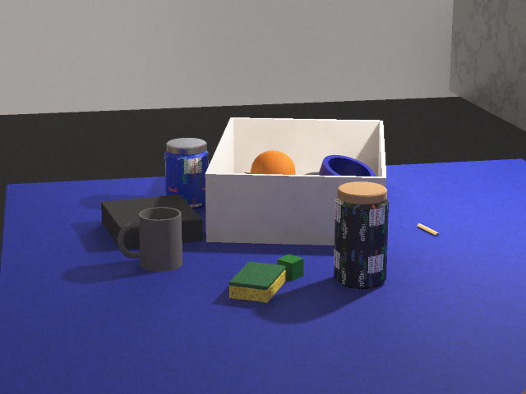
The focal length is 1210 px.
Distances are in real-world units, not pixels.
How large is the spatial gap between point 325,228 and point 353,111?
4673 millimetres

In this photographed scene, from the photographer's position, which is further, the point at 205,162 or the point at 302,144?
the point at 302,144

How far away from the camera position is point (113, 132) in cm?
619.8

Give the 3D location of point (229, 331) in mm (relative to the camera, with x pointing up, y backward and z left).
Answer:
(-188, -1692, 47)

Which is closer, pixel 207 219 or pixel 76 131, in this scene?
pixel 207 219

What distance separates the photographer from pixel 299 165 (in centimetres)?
240.5

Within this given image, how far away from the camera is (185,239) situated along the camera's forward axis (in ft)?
6.702

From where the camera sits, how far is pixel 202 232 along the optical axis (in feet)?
6.725

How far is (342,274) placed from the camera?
72.57 inches

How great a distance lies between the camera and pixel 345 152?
7.839 ft

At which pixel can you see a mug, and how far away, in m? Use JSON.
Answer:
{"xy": [156, 239], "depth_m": 1.898}

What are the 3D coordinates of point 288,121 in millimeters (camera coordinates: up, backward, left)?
(149, -2380, -51)

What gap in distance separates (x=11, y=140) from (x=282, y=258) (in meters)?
4.366

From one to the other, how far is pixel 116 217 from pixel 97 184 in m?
0.336

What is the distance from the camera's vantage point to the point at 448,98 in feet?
22.853

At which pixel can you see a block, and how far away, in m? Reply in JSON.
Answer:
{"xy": [292, 266], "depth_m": 1.867}

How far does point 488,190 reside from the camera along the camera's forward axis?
2331mm

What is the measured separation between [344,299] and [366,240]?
3.66 inches

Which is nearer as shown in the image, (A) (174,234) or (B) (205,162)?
(A) (174,234)
